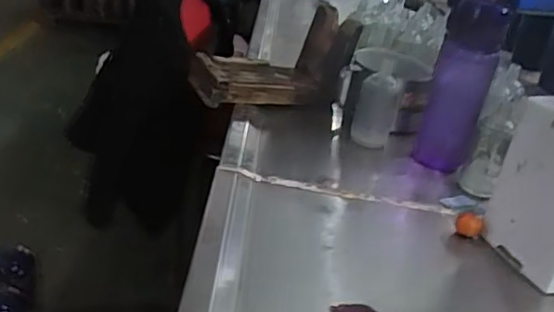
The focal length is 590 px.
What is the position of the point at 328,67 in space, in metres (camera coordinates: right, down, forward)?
(0.084, -0.144, 0.951)

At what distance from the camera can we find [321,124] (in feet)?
3.014

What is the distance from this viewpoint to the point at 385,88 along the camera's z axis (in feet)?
2.730

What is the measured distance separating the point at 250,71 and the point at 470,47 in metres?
0.346

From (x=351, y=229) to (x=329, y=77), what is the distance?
1.075 feet

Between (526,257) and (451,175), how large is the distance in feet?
0.676

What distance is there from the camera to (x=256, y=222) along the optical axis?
699 millimetres

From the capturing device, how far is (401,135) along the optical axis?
2.975 feet

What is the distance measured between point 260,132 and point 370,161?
17.1cm

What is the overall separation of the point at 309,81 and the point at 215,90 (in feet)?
0.608

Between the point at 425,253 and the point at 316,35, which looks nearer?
the point at 425,253

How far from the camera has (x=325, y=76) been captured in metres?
0.952

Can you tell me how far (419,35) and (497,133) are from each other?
0.429 m

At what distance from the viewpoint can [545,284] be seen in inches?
24.57

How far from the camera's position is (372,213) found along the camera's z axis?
2.339 ft

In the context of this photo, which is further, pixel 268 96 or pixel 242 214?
pixel 268 96

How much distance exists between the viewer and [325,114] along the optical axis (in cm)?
92.7

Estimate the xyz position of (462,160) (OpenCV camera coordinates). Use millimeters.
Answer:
(249, 4, 810)

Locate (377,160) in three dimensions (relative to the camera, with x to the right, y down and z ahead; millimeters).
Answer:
(138, 5, 829)

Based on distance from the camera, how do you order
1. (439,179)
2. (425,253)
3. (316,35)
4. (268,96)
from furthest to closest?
(316,35), (268,96), (439,179), (425,253)

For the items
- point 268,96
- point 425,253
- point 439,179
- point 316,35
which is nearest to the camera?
point 425,253

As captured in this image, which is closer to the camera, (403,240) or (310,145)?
(403,240)

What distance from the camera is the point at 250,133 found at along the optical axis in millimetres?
881
